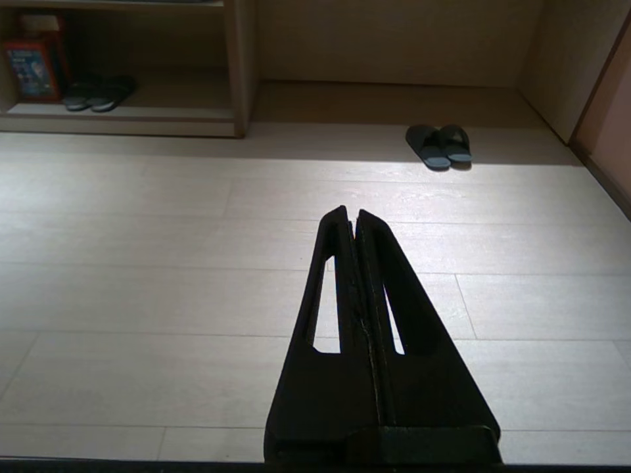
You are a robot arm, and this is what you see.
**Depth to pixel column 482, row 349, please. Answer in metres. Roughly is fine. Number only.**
0.88

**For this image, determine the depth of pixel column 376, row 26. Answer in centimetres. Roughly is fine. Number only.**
175

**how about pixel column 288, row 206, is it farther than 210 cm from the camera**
No.

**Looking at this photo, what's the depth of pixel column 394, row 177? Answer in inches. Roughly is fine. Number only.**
53

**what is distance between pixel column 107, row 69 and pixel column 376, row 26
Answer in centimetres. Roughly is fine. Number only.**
114

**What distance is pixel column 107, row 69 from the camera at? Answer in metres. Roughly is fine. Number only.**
1.77

